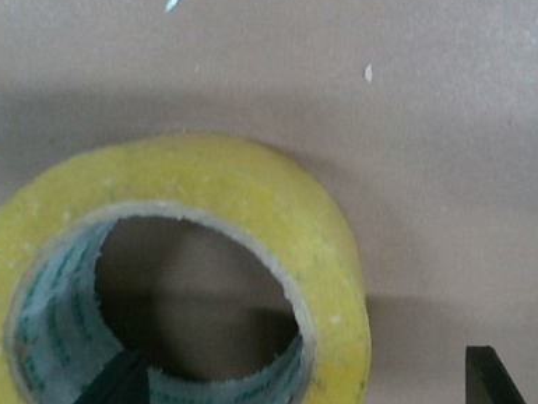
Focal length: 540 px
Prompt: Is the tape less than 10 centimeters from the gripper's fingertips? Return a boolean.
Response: True

